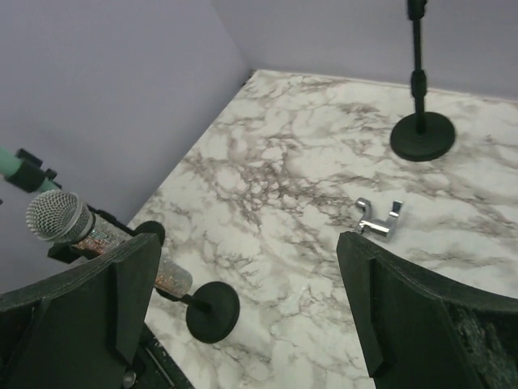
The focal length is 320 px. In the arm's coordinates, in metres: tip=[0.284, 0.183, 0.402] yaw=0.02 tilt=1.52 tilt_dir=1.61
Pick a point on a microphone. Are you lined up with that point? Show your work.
Microphone: at (58, 216)
Spot straight below the gripper: (375, 366)
Gap right in the picture ≈ -0.212 m
Gap up in the picture ≈ 0.089 m
Picture right, in the arm's axes = (cos(yaw), sin(yaw)) = (cos(0.02), sin(0.02)) = (1.000, 0.020)
Picture up, in the arm's axes = (-sin(yaw), cos(yaw)) = (-0.020, 1.000)
Move = gap right * picture right + gap up * picture up = -0.212 * (1.000, 0.020) + 0.089 * (-0.020, 1.000) = (-0.214, 0.085) m
Goal = tip + move = (0.284, 0.183) + (-0.214, 0.085) = (0.070, 0.268) m
Distance to move = sqrt((-0.214)^2 + 0.085^2) = 0.230 m
Lined up (within 0.02 m)? 0.230 >= 0.02, so no
